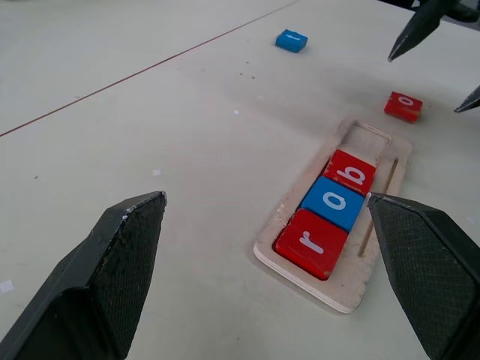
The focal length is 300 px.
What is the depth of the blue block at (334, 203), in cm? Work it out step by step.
True size ≈ 3.1 cm
Opposite edges: (310, 190), (357, 215)
Size in the image = √((357 − 310)² + (215 − 190)²) = 53 px
Depth = focal length × true size ÷ size in the image = 300 × 3.1 ÷ 53 = 17.5 cm
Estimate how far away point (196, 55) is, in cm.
29.0
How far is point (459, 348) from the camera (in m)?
0.06
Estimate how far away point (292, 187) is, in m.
0.19
